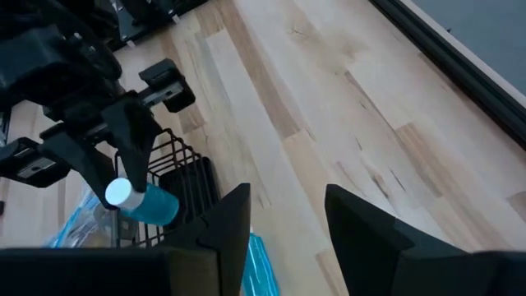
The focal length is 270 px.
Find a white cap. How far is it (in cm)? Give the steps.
Position in the image: (135, 197)
Edge pixels: (109, 184), (137, 206)
Apparent size = sqrt((137 - 109)^2 + (206 - 184)^2) = 36 px
Physical size ≈ 2.9 cm
Depth = focal length * physical size / apparent size = 270 * 2.9 / 36 = 21.8 cm
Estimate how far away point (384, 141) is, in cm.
32.4
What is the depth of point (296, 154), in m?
0.35
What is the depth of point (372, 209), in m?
0.08
